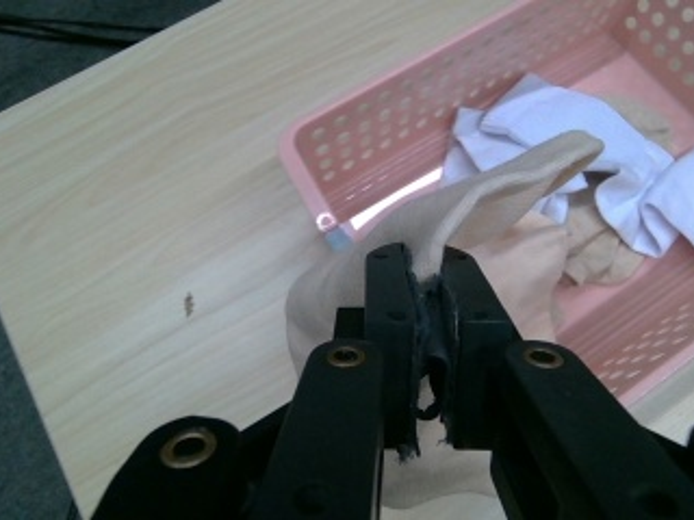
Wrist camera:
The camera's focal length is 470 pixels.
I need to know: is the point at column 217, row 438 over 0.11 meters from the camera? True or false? false
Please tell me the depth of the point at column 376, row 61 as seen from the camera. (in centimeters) approx. 36.9 centimeters
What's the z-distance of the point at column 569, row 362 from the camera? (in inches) approx. 2.8 inches
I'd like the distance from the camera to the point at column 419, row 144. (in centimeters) approx. 33.8 centimeters
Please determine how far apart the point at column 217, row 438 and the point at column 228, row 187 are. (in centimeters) approx. 30.2 centimeters
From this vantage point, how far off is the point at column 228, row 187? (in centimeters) approx. 34.5 centimeters
